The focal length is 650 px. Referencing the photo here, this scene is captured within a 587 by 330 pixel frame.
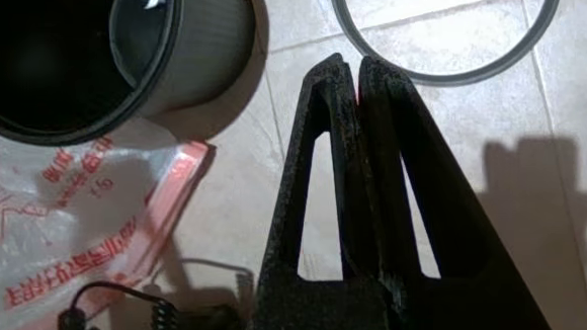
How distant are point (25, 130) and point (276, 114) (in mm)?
305

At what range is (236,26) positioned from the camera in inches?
28.13

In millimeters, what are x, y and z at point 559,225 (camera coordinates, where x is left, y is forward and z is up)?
(-291, 718, -65)

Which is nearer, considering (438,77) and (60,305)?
(438,77)

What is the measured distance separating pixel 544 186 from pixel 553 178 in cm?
1.2

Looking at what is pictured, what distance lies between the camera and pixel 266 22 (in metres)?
0.779

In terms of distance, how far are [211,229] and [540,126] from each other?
411 millimetres

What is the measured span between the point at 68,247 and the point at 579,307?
0.613 metres

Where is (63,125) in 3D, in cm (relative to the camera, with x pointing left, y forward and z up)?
(21.0, 59.8, 3.8)

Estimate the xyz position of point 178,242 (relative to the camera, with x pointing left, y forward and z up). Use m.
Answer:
(0.146, 0.841, -0.096)

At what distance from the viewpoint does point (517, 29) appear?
27.77 inches

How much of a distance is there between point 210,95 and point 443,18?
0.287 metres

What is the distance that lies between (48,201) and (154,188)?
13.4cm

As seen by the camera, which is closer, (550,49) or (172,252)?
(550,49)

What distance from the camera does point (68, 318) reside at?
64.5cm

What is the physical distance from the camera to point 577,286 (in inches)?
28.35

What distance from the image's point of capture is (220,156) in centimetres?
81.4

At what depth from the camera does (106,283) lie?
0.838 meters

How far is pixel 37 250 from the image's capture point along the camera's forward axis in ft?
2.769

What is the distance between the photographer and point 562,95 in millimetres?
701
